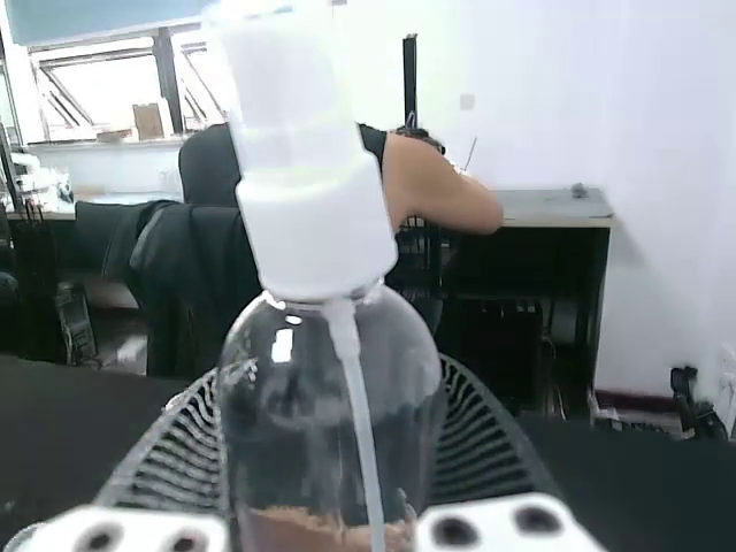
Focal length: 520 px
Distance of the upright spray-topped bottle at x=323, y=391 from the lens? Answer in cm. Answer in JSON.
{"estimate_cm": 9.5}
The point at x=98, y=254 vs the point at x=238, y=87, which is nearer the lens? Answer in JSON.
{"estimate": "point at x=238, y=87"}
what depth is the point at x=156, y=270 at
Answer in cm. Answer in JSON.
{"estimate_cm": 75.2}
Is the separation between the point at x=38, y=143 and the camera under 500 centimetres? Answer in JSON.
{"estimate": true}
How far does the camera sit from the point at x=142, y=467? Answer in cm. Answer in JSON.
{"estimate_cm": 8.8}
